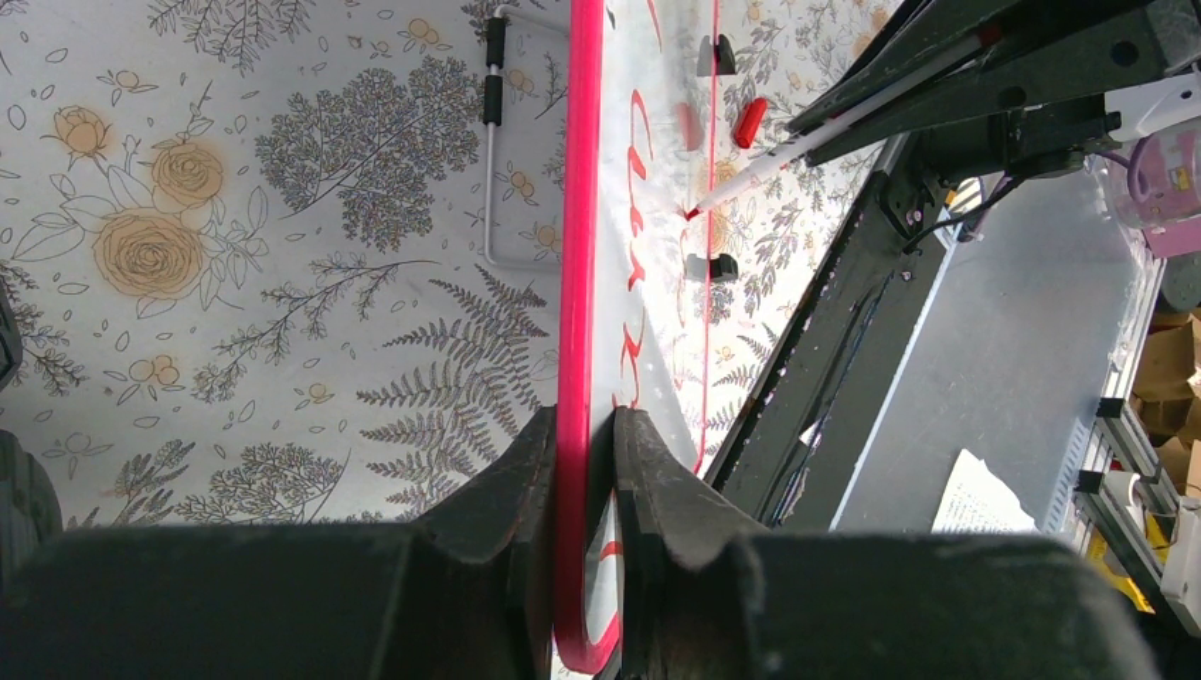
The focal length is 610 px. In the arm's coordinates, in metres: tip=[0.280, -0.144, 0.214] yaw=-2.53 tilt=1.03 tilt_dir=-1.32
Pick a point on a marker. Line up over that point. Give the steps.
Marker: at (798, 145)
Going straight down, the gripper lands at: (404, 401)
Offset right in the image: about 0.121 m
Offset up in the image: about 0.110 m
Image right, in the arm's axes = (cos(yaw), sin(yaw)) = (cos(-2.53), sin(-2.53)) = (-0.819, -0.574)
Image up, in the arm's axes = (-sin(yaw), cos(yaw)) = (0.574, -0.819)
Move = offset right * image right + offset up * image up = 0.121 * (-0.819, -0.574) + 0.110 * (0.574, -0.819) = (-0.036, -0.160) m
Goal = tip + move = (0.280, -0.144) + (-0.036, -0.160) = (0.244, -0.304) m
Length of the move = sqrt((-0.036)^2 + (-0.160)^2) = 0.164 m
Lined up before moving (within 0.02 m)? 0.164 >= 0.02, so no
